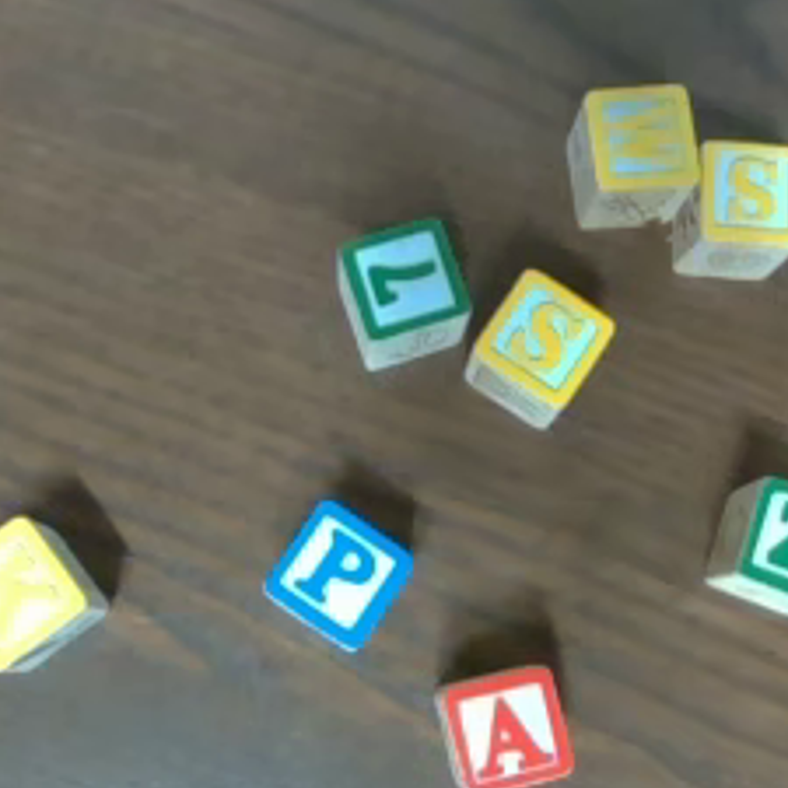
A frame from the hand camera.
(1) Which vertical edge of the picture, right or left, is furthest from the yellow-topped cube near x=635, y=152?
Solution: Left
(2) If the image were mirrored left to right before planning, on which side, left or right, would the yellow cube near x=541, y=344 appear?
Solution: Left
